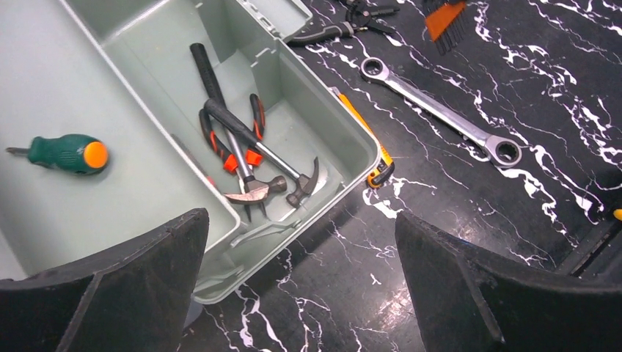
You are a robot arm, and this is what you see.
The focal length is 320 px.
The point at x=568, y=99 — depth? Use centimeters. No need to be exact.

roughly 41 centimeters

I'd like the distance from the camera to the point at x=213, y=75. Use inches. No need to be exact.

roughly 17 inches

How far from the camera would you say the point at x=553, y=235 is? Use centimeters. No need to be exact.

roughly 37 centimeters

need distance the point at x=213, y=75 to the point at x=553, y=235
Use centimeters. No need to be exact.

roughly 47 centimeters

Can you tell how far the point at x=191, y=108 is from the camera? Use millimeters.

roughly 425 millimeters

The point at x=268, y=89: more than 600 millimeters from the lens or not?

no

